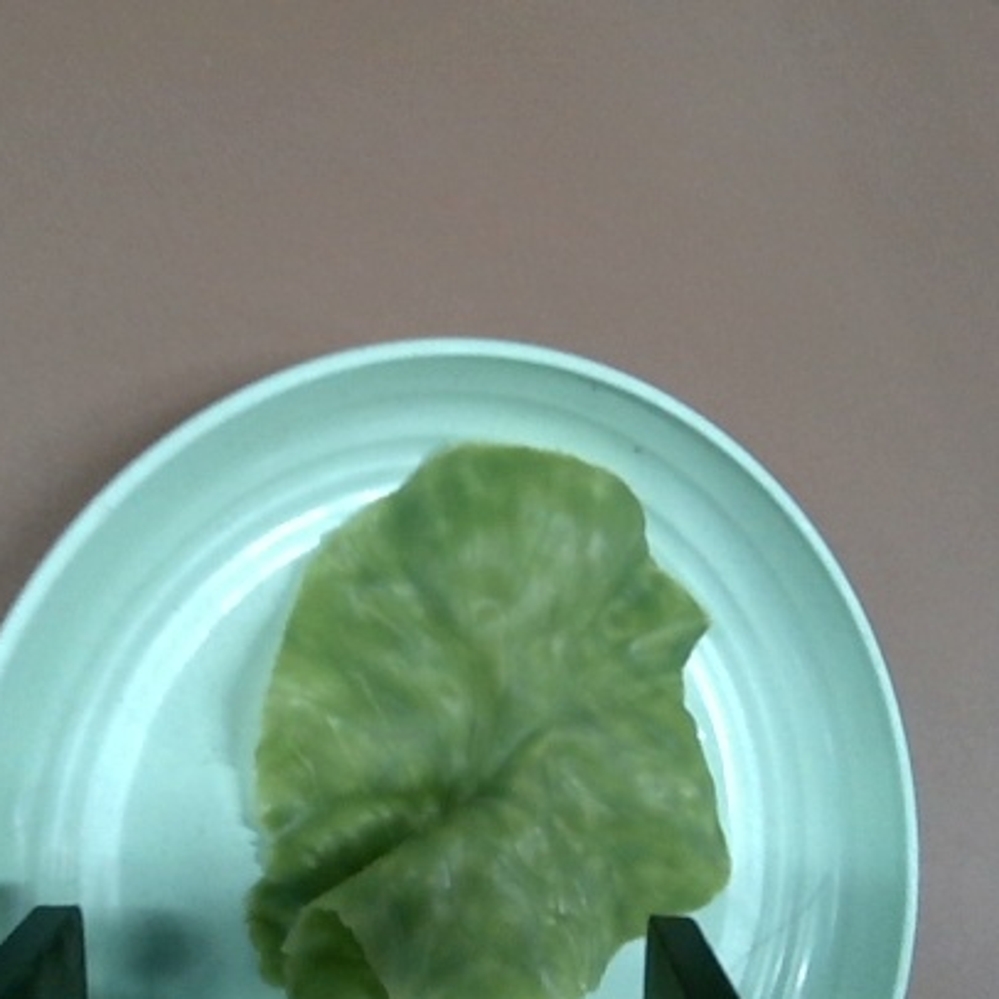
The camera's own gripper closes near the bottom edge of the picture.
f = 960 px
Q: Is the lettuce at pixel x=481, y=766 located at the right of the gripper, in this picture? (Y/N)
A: Y.
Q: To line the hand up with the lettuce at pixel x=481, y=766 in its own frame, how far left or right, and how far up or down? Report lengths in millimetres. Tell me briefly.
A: Shift 21 millimetres to the right and 27 millimetres up.
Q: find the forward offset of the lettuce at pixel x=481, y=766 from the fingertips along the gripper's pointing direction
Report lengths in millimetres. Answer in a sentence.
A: In the gripper's forward direction, the gap from the tips to the lettuce at pixel x=481, y=766 measures 29 millimetres.
